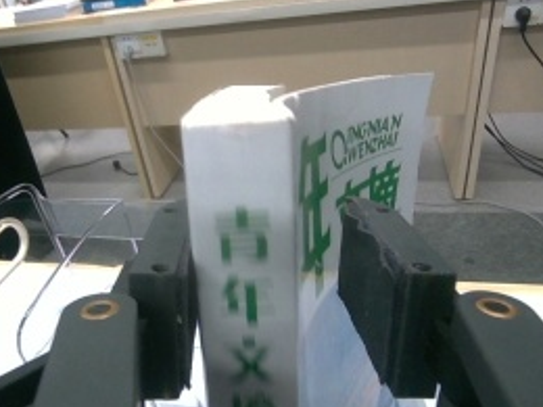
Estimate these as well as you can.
(1) Quick sanity check: point (462, 261) more than 0.9m out from the camera? Reply YES or NO.
Solution: YES.
(2) Quick sanity check: point (65, 330) more than 0.1m out from the camera? Reply YES or NO.
Solution: NO.
(3) Quick sanity check: point (38, 101) more than 0.7m out from the camera? Reply YES or NO.
Solution: YES.
(4) Quick sanity check: point (86, 40) more than 2.3m out from the camera? Reply YES or NO.
Solution: NO.
(5) Quick sanity check: point (51, 142) more than 4.8m out from the camera? Reply YES or NO.
Solution: NO.
